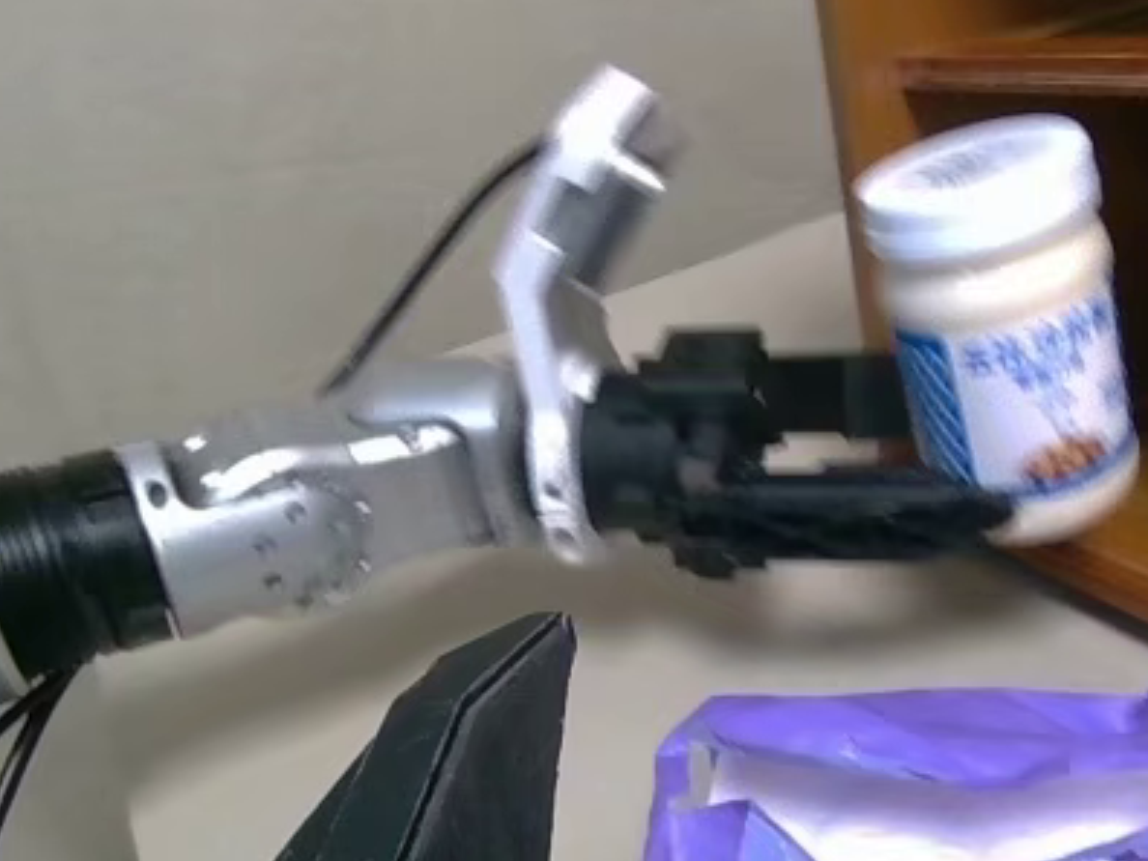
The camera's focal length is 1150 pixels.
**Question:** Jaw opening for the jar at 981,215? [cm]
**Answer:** 5.6

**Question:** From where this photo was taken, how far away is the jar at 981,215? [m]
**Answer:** 0.268

